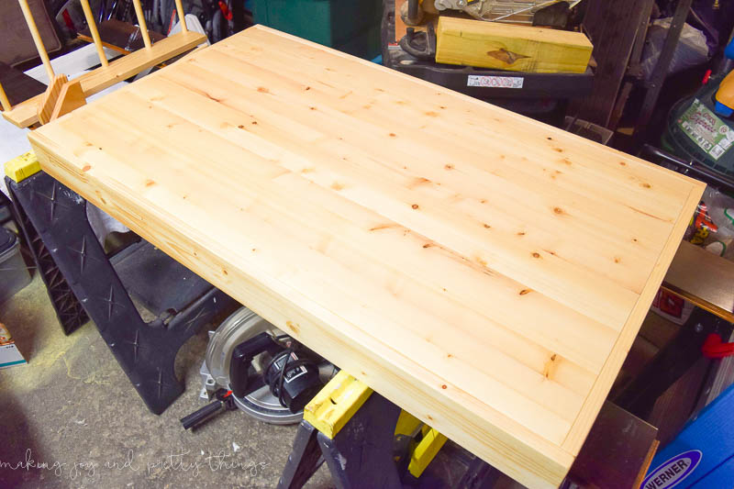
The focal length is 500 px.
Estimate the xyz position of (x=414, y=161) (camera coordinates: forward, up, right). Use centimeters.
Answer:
(90, 15, 9)

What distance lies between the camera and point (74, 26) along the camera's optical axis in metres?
2.85

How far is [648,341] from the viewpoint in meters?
1.66

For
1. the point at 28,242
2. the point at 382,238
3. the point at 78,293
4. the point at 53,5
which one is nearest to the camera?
the point at 382,238

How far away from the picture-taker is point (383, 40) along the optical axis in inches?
63.7

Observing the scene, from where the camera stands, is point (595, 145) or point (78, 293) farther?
point (78, 293)

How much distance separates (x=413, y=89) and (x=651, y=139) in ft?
4.77

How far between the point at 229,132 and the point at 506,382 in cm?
66

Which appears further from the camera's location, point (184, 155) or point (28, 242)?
point (28, 242)

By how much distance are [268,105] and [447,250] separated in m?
0.51

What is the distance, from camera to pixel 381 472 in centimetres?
82

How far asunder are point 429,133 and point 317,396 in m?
0.55

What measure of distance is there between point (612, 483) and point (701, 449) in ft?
1.12

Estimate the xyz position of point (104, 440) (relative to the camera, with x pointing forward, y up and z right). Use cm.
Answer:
(139, -55, -73)

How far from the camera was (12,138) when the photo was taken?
1510 mm

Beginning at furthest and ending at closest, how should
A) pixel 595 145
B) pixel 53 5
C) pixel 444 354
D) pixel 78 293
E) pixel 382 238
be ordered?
pixel 53 5 > pixel 78 293 > pixel 595 145 > pixel 382 238 > pixel 444 354

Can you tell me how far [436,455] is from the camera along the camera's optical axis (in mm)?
1321

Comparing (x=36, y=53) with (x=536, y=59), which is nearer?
(x=536, y=59)

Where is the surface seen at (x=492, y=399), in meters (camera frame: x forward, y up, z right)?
(0.58, -0.18, 0.15)

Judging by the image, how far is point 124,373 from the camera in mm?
1553

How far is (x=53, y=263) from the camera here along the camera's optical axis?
4.96 ft

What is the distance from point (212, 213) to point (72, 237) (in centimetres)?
53

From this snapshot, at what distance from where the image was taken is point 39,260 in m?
1.46
